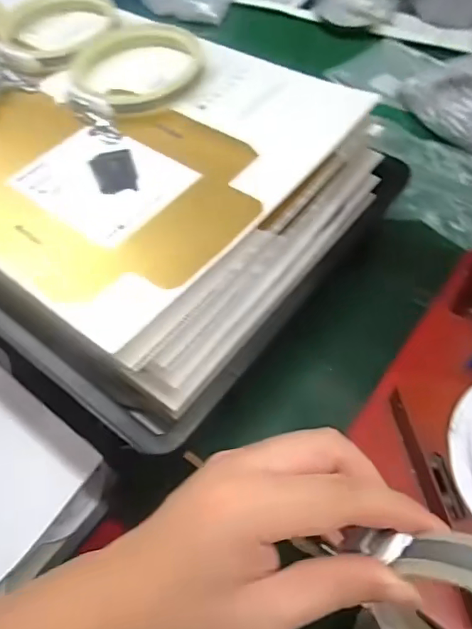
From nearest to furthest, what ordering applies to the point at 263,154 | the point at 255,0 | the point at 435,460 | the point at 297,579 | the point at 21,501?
the point at 297,579 → the point at 435,460 → the point at 263,154 → the point at 21,501 → the point at 255,0

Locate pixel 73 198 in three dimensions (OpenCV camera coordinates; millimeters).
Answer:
(-128, -92, 395)

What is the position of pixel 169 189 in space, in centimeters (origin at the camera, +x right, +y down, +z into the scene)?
(-5.2, -9.8, 39.3)

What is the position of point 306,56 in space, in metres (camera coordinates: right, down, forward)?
(0.128, -0.469, 0.910)

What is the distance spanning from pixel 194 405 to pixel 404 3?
790 millimetres

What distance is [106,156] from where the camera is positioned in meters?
0.422

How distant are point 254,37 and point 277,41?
0.154 feet

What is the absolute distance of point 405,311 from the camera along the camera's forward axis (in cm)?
53.7

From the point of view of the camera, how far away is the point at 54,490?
2.145 ft

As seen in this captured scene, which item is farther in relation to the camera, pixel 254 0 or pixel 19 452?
pixel 254 0

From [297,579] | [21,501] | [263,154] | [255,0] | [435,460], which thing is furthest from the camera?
[255,0]

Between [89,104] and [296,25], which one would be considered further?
[296,25]

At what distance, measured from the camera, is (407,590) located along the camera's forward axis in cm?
20.2

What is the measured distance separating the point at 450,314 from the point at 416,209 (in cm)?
16.0

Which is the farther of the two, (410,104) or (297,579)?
(410,104)

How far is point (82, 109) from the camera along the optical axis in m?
0.441

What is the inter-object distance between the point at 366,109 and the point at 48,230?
274 mm

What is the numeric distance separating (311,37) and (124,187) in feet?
2.155

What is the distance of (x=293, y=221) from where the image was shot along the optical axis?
404mm

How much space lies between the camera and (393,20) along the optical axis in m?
0.802

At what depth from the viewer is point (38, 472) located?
662mm

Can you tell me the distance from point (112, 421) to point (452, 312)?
11.85 inches

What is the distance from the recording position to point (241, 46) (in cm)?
94.6
